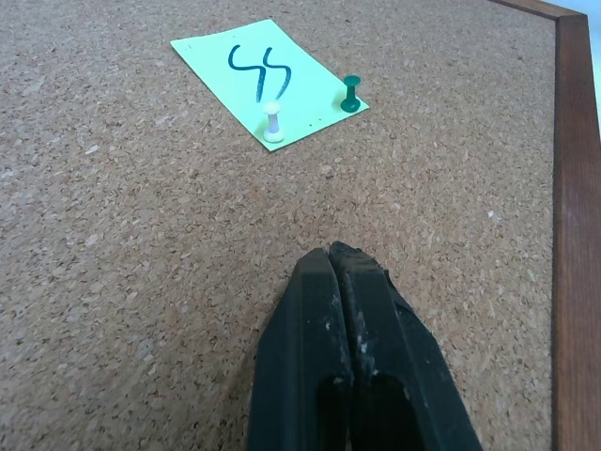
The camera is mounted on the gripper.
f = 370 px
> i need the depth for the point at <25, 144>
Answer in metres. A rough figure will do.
0.12 metres.
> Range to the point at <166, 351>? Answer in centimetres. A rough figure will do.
9 centimetres.
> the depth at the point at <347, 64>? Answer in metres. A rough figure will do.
0.17 metres.
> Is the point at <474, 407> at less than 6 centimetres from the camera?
No.
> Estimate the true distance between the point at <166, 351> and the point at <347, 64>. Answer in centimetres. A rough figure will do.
14 centimetres.
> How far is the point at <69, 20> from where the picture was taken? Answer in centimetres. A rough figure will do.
16 centimetres.
